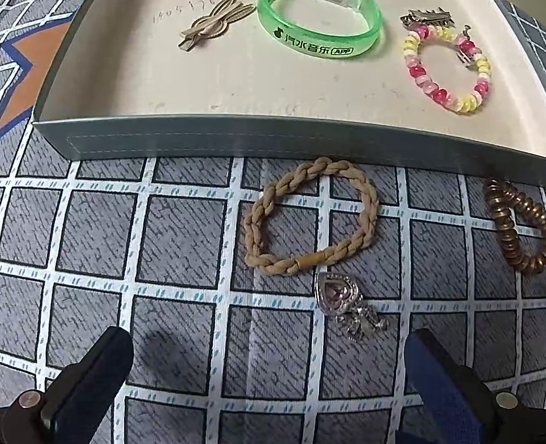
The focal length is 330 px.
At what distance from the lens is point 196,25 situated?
6.22 inches

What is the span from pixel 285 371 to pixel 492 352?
0.354ft

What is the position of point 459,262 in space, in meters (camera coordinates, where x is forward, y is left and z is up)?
(0.141, -0.091, -0.019)

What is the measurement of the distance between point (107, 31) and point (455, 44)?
8.84 inches

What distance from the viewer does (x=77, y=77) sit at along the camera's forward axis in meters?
0.129

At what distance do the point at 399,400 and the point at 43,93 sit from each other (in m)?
0.201

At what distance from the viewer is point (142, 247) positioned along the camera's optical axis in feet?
0.415

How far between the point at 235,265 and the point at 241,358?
0.121 feet

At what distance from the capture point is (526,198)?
0.469 ft

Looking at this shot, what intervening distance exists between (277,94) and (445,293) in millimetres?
124

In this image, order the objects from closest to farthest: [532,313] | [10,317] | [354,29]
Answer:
[10,317], [532,313], [354,29]

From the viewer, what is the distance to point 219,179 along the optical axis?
138 millimetres

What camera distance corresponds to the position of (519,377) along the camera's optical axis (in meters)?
0.127

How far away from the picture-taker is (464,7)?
21.3 cm

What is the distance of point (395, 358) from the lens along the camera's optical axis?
12.5 cm

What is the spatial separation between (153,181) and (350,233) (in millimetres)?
88

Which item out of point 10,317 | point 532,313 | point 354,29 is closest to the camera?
point 10,317

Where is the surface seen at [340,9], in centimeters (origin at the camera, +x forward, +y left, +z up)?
(17.8, -4.4, 13.9)

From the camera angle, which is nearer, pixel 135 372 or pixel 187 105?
pixel 135 372

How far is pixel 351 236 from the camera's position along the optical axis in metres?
0.138

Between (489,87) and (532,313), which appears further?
(489,87)

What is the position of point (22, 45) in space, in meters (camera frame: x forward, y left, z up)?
(0.153, 0.174, 0.126)

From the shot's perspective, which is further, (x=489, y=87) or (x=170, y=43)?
(x=489, y=87)
